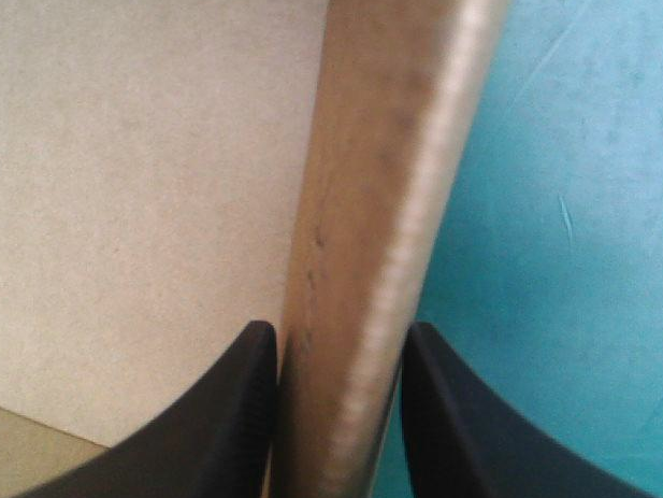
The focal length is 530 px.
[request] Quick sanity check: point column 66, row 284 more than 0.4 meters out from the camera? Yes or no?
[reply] no
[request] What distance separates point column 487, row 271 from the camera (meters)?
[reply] Maybe 0.154 meters.
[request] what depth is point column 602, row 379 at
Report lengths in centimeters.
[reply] 15.3 centimeters, roughly.
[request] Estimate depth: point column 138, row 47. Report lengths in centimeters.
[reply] Estimated at 16.1 centimeters.
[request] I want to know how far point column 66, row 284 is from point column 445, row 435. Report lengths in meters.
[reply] About 0.154 meters apart.
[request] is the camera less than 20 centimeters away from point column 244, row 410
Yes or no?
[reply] yes
